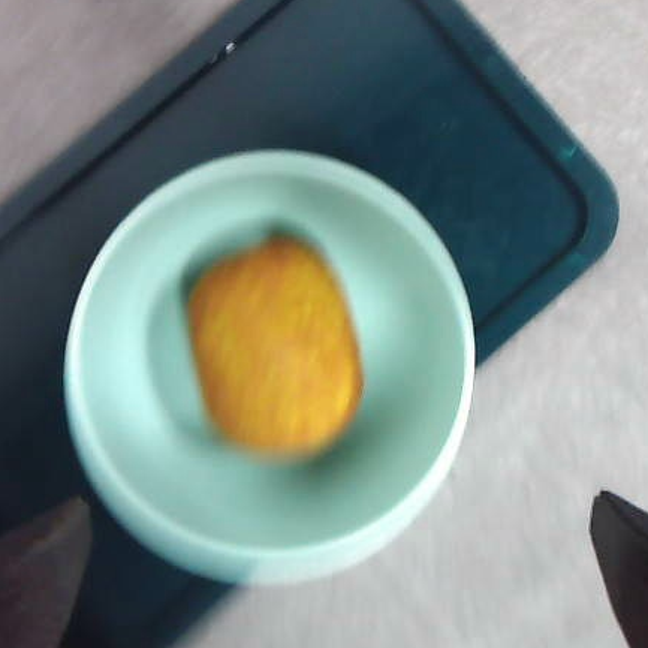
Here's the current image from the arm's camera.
Hey, how wide's the orange-brown fruit?
0.053m

what is distance between the orange-brown fruit at (273,365) and the teal bowl at (139,485)
0.055m

